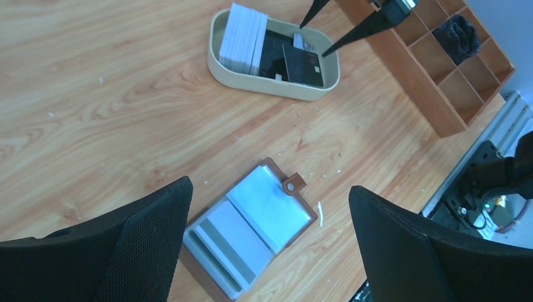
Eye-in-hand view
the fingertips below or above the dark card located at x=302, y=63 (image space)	below
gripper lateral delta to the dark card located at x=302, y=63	right by 4.2 centimetres
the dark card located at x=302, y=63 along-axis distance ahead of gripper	27.9 centimetres
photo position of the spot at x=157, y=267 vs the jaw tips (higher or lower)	lower
